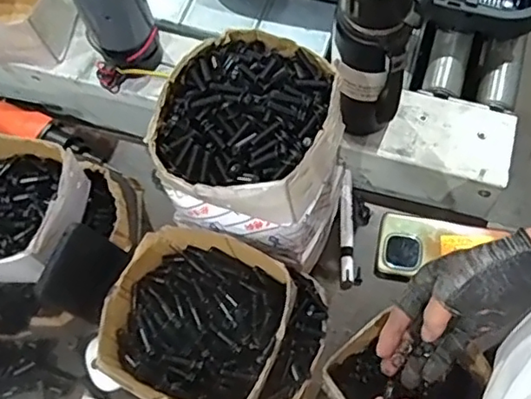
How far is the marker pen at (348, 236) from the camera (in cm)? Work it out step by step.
Edge pixels: (347, 169), (348, 288)
True span parallel to the image plane ≈ 14.3 cm
Span in pixels = √((348 - 347)² + (288 - 169)²) = 119 px
Focal length ≈ 590 px
Depth = focal length · true span / span in pixels = 590 · 14.3 / 119 = 70.9 cm
